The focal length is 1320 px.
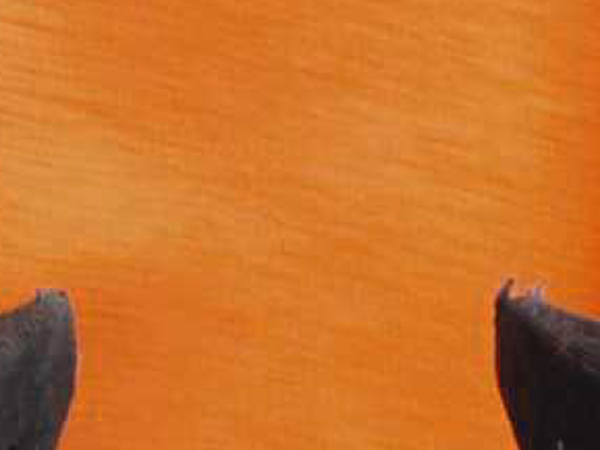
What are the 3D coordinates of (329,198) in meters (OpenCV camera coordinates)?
(0.005, -0.005, 0.229)

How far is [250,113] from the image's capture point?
22.7 centimetres

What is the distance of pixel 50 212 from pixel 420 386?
0.070m

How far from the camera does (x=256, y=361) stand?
0.724 ft

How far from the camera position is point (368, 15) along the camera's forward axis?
0.774ft

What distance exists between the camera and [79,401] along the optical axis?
212mm

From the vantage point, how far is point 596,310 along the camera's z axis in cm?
23.9

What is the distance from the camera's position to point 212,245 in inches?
8.72

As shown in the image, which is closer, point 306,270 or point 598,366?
point 598,366

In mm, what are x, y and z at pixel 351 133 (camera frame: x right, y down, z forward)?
(9, -16, 232)

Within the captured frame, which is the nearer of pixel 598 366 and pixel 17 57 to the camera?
pixel 598 366

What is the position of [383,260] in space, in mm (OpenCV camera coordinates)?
(14, 6, 229)

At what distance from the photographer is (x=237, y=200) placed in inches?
8.82

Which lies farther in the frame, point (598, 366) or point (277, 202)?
point (277, 202)

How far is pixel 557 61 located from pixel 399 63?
30mm

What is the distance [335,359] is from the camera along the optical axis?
0.224 m

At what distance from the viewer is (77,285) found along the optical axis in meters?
0.215

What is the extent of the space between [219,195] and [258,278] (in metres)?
0.016

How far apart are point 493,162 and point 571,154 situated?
16 millimetres

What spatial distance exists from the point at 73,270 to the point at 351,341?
4.9 cm

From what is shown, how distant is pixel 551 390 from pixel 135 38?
0.110m
